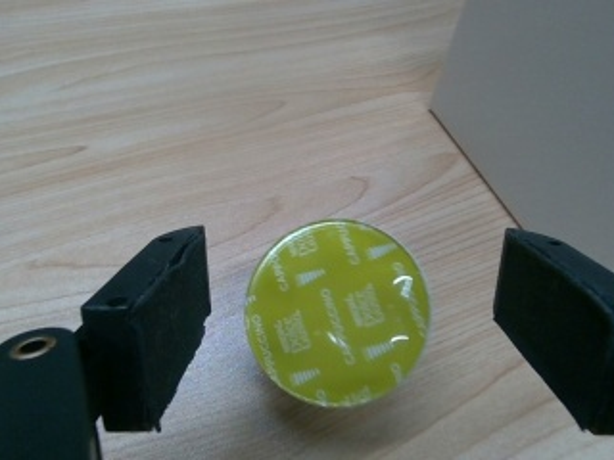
Query: Range to the shiny yellow-green foil lid at 338,315? Answer in inches.
Result: 4.5 in.
Query: Report the point-to-point distance between pixel 350,334 and pixel 141,269. Answer in inches.
Result: 2.3 in.
Query: In this photo, does pixel 229,334 lie less than 4.3 in from the point the shot was taken from?
Result: No.
